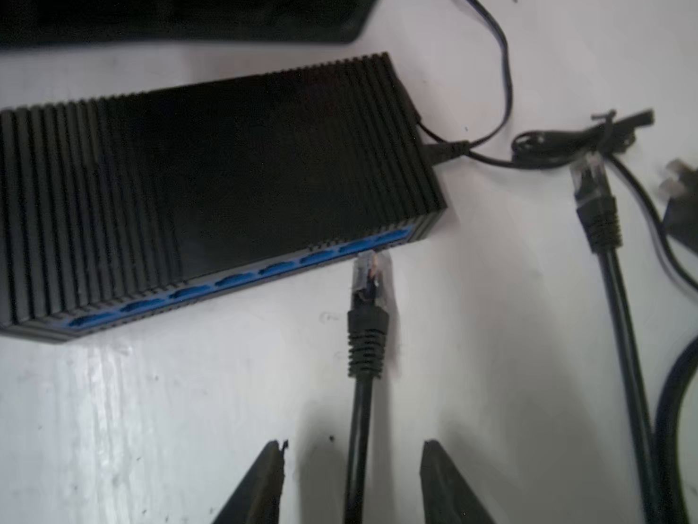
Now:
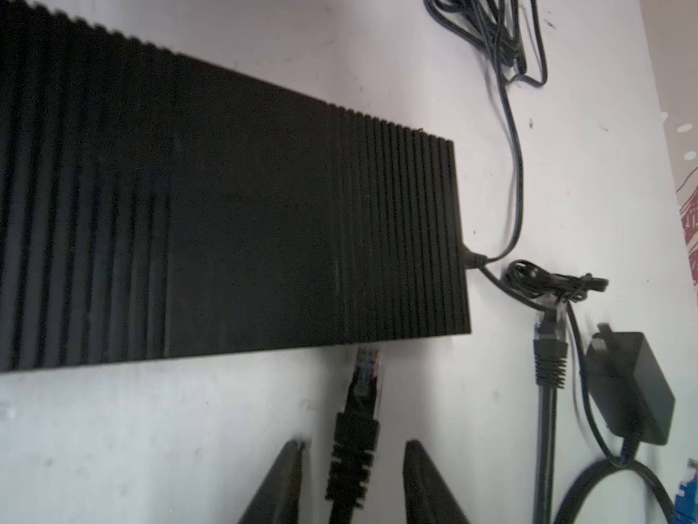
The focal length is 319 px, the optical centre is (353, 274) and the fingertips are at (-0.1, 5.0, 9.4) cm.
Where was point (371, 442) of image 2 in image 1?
[375, 322]
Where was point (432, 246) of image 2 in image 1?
[386, 147]
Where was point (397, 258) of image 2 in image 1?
[353, 167]
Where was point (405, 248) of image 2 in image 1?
[358, 156]
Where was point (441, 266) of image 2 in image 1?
[399, 161]
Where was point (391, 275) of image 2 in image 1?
[351, 180]
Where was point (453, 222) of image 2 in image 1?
[405, 119]
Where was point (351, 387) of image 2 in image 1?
[354, 288]
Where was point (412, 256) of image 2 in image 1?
[368, 160]
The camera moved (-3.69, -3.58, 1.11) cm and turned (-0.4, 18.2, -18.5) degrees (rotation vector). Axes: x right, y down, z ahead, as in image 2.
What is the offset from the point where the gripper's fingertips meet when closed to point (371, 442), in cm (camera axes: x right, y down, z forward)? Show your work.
Same point in image 1: (375, 322)
Lens distortion: small
With the camera's turn undone = (375, 322) rotated by (0.4, -18.2, 18.5) degrees = (257, 309)
Parallax in y = 309 - 442 = -133 px
Pixels from centre = 309 - 274 = 35 px
Depth = (focal length × move down - pixels from centre × move ahead) / parallax = (319 × (-3.58) - 35 × 1.11) / (-133) = (-1142.02 - 38.85) / (-133) = -1180.87 / (-133) = 8.9 cm
Right of the camera ≈ 0.5 cm
Down from the camera ≈ 4.4 cm
From the fingertips = (right, down, depth) - fingertips = (0.5, 4.4, 8.9) - (-0.1, 5.0, 9.4) = (0.6, -0.6, -0.5) cm
Is that point where the fingertips would close? yes
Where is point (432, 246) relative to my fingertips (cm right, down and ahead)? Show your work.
Same point in image 1: (386, 147)
Lens distortion: small
With the camera's turn undone = (386, 147) rotated by (0.4, -18.2, 18.5) degrees = (325, 145)
Parallax in x = 325 - 432 = -107 px
Pixels from centre = 325 - 353 = -28 px
Depth = (focal length × move right - pixels from centre × move ahead) / parallax = (319 × (-3.69) - (-28) × 1.11) / (-107) = (-1177.11 - (-31.08)) / (-107) = -1146.03 / (-107) = 10.7 cm
Right of the camera = (x - centre x) × depth / focal length = (432 - 353) × 10.7 / 319 = 2.6 cm
Down from the camera = (y - centre y) × depth / focal length = (246 - 274) × 10.7 / 319 = -0.9 cm
From the fingertips = (right, down, depth) - fingertips = (2.6, -0.9, 10.7) - (-0.1, 5.0, 9.4) = (2.7, -5.9, 1.3) cm
Is that point where the fingertips would close? no
